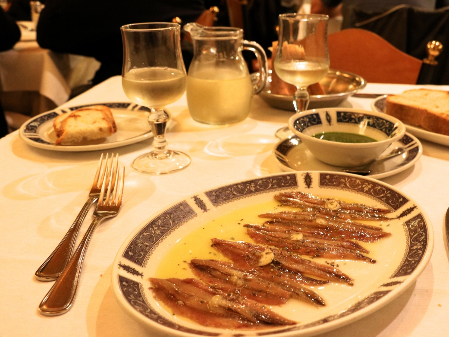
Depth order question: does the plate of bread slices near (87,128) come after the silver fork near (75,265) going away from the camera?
yes
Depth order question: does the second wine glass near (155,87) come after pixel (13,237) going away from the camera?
yes
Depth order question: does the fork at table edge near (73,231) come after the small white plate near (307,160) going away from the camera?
no
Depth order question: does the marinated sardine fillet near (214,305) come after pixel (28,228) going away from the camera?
no
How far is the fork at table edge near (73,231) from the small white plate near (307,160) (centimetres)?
26.6
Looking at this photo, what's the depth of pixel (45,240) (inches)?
19.3
